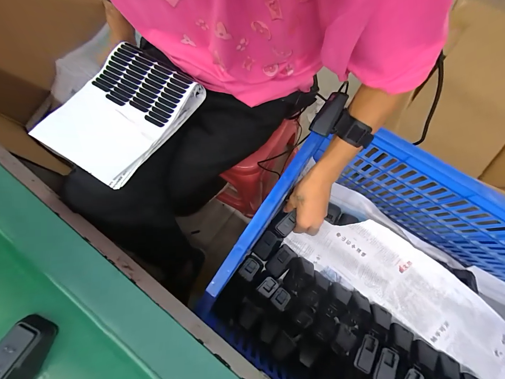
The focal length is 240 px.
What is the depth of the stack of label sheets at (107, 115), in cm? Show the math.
Endpoints: (166, 66), (72, 163)
Actual span ≈ 21.4 cm
Span in the image = √((166 - 72)² + (163 - 66)²) = 135 px
Distance = focal length · actual span / span in the image = 240 · 21.4 / 135 = 38.0 cm
